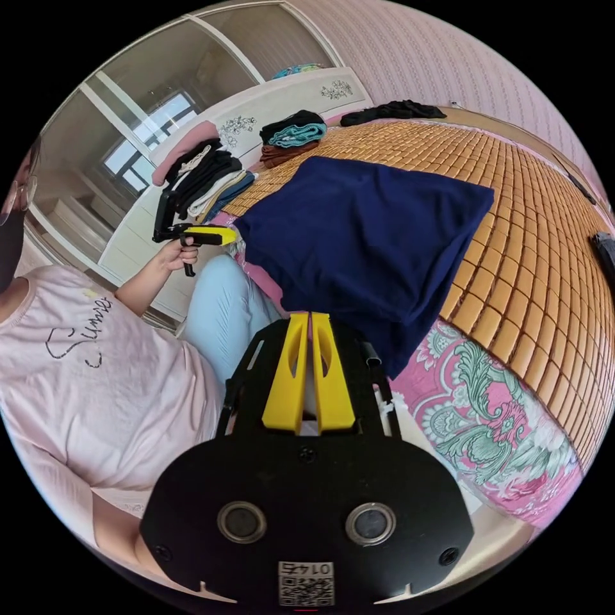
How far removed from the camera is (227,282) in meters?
0.466

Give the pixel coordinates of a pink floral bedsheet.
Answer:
[493,423]

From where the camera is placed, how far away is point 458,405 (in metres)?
0.118

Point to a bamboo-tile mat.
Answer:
(538, 218)

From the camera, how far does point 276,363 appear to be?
8.0 centimetres

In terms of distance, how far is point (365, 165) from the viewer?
1.025 ft

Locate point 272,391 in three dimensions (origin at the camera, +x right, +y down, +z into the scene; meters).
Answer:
(-0.015, 0.032, 0.068)

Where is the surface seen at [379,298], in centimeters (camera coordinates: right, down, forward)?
(7.5, -1.5, 18.1)

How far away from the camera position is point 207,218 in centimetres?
67.8

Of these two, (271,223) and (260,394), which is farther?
(271,223)

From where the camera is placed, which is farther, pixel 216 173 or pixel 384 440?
pixel 216 173

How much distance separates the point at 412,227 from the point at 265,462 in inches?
10.31

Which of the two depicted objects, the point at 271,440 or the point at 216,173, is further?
the point at 216,173

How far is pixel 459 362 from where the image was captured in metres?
0.130

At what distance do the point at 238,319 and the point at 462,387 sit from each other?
488 millimetres

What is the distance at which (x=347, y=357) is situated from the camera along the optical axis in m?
0.082

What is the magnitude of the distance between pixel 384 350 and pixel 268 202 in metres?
0.434

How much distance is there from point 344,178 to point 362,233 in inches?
7.99

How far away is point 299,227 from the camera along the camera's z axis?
0.966 feet
